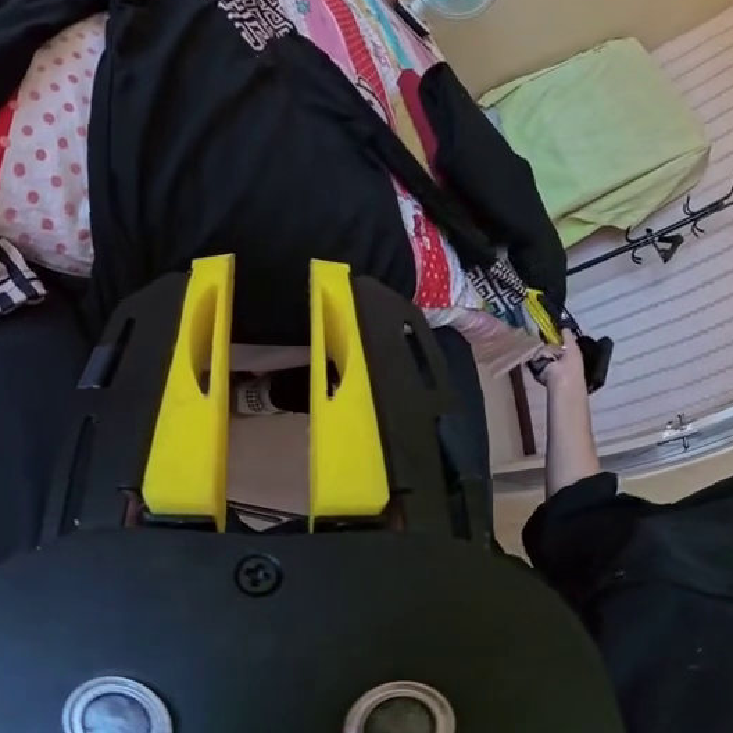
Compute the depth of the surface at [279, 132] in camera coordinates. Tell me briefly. It's about 0.424 m away.
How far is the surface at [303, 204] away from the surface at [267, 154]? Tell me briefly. They're about 0.074 m apart.
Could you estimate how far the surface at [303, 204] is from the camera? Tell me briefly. The camera is 0.433 m from the surface at [303, 204].
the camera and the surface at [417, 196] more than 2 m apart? nope
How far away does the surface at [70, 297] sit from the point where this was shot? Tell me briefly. That's 0.265 m.
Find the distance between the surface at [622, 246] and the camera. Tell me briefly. About 2.462 m from the camera.
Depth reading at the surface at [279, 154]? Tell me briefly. Maybe 0.414 m.
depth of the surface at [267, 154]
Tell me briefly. Maybe 0.394 m.
